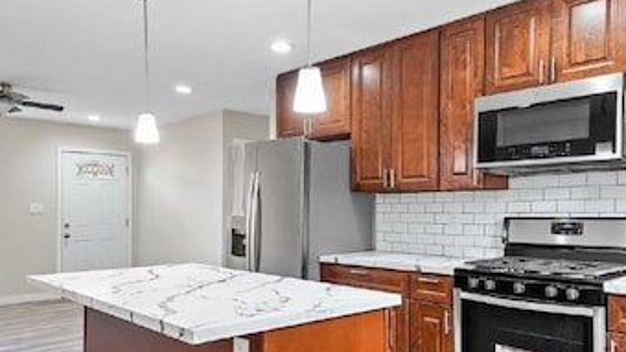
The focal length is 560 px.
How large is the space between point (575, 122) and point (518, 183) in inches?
27.0

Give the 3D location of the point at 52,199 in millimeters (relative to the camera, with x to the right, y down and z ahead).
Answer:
(-3481, 330, 7375)

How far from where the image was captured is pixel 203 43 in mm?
3940

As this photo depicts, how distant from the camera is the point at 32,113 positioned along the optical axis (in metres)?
6.73

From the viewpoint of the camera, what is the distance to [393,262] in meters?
3.42

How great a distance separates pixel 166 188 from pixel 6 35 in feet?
12.7

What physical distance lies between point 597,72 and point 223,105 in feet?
13.9

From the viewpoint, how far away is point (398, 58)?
378 cm

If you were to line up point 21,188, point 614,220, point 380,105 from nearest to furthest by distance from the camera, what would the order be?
point 614,220
point 380,105
point 21,188

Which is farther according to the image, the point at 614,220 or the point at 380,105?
the point at 380,105

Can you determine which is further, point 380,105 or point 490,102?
point 380,105

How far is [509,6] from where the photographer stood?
321 cm

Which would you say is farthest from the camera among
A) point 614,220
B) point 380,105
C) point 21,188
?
point 21,188

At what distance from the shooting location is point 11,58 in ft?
14.2

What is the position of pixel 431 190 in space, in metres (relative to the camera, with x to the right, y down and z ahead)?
(0.77, 0.10, 3.64)

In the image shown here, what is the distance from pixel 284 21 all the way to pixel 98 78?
2264 millimetres

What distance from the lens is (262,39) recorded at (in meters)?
3.85

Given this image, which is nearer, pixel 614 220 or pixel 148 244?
pixel 614 220

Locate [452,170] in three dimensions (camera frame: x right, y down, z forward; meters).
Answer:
(0.85, -0.03, 3.44)

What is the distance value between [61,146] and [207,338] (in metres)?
6.77

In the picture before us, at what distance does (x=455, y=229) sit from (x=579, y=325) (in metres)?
1.30

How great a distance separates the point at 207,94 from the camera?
18.5ft

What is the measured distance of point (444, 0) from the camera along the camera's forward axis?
3.16 metres
